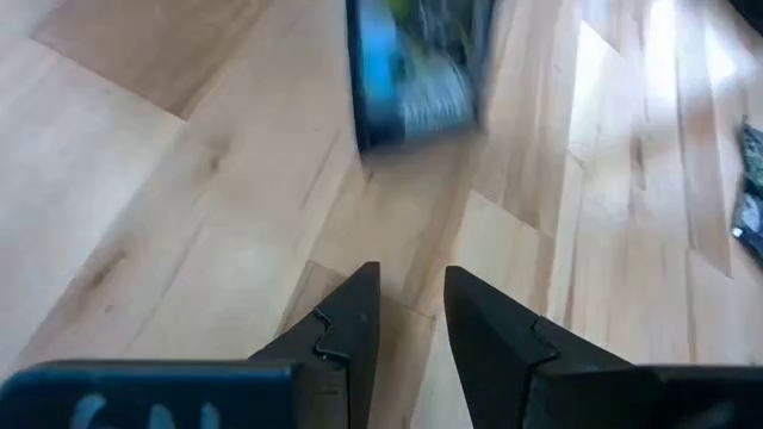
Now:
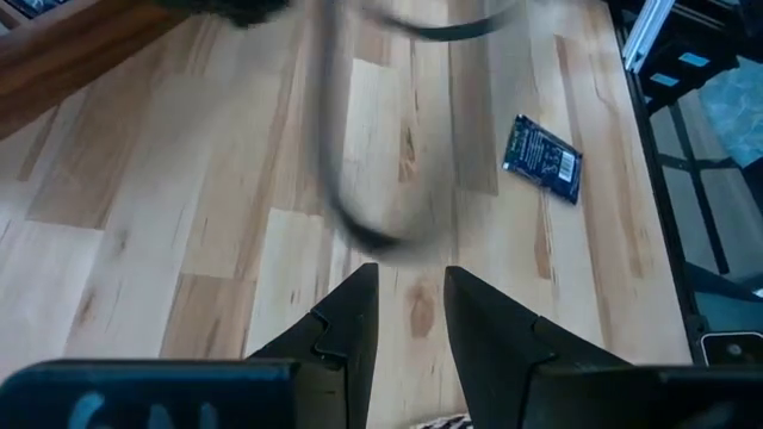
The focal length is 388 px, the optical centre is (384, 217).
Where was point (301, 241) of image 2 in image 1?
[507, 264]
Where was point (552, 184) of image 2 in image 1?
out of view
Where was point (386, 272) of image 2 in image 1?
hidden
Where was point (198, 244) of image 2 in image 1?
[351, 214]
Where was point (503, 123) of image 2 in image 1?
[729, 179]
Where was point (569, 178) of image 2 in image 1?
out of view
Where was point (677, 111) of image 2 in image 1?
hidden
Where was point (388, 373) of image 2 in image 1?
out of view
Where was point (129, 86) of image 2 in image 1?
out of view
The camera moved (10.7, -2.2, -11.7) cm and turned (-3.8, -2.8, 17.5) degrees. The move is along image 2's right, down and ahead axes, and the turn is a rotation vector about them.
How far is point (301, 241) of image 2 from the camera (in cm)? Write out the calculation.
Match in image 1: (507, 264)
Lens distortion: small
Corrected for the turn = (507, 264) rotated by (3.8, 2.8, -17.5) degrees = (532, 196)
Parallax in x = 532 - 301 = 231 px
Pixels from centre = 532 - 384 = 148 px
Depth = (focal length * move right - pixels from centre * move ahead) / parallax = (388 * 10.7 - 148 * (-11.7)) / 231 = (4151.6 - (-1731.6)) / 231 = 5883.2 / 231 = 25.5 cm
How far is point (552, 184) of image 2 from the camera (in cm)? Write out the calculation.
Match in image 1: out of view, so can't triangulate
Estimated depth ~ 33.5 cm
